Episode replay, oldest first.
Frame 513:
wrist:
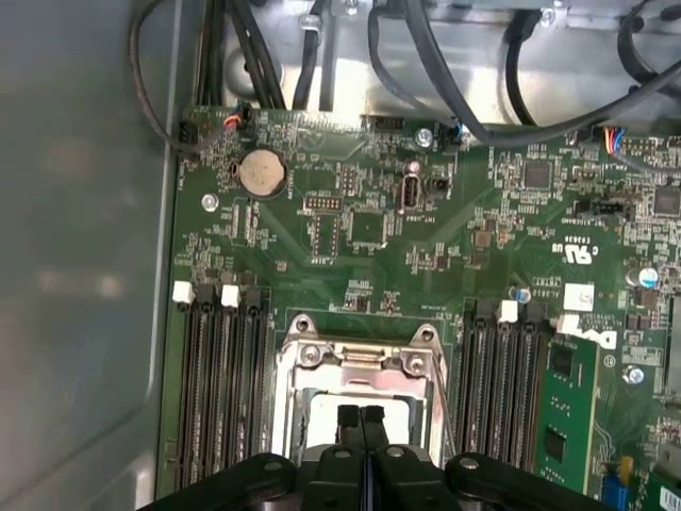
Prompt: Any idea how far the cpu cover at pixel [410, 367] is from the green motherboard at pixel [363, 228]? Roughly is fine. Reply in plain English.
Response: About 64 mm apart.

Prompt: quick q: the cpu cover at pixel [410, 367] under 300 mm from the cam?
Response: Yep.

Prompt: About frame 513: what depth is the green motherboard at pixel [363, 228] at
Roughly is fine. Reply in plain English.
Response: 190 mm.

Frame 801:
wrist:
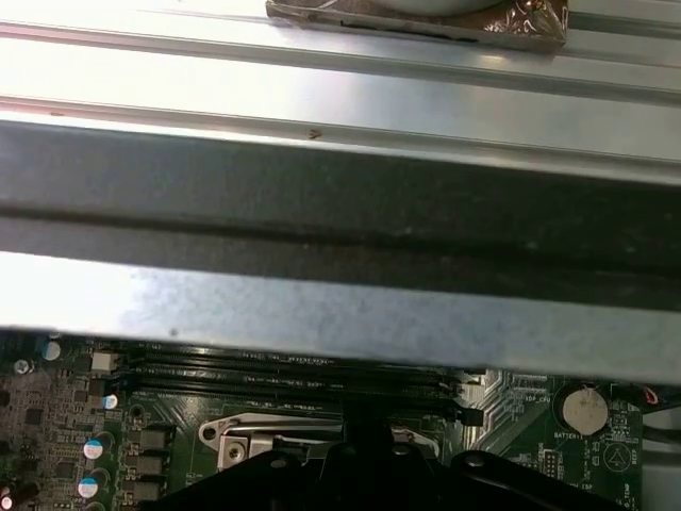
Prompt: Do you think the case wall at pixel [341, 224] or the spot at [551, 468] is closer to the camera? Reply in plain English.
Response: That's the case wall at pixel [341, 224].

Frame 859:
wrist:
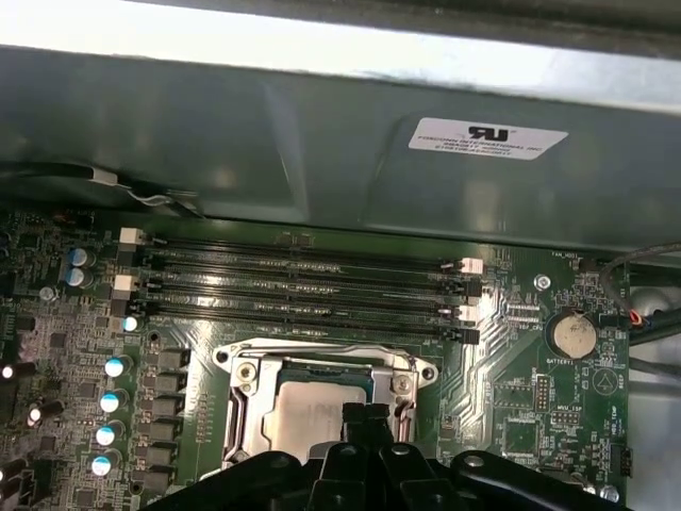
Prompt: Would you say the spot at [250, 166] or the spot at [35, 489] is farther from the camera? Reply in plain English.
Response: The spot at [35, 489].

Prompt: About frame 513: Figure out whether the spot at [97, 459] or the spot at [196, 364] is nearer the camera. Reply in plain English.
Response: The spot at [97, 459] is closest.

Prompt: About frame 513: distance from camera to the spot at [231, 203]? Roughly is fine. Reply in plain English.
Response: Looks like 192 mm.

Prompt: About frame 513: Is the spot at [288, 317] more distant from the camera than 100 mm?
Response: Yep.

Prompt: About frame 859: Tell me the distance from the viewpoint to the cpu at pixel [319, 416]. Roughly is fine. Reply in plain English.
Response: Maybe 182 mm.

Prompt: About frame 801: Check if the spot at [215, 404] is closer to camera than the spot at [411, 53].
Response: Yep.

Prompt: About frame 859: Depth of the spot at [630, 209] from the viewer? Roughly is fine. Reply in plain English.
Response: The spot at [630, 209] sits about 135 mm away.

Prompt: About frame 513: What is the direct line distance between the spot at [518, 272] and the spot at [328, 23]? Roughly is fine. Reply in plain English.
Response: The distance is about 148 mm.

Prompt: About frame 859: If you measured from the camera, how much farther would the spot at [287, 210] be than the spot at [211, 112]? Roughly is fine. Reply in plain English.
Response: Something like 94 mm.

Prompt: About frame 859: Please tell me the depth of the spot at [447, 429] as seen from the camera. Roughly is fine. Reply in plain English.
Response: Its depth is about 192 mm.

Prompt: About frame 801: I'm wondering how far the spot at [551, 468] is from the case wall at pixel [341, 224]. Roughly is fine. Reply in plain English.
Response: About 197 mm, straight-line.

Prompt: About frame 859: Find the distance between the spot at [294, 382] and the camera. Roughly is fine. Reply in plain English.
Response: 184 mm or so.

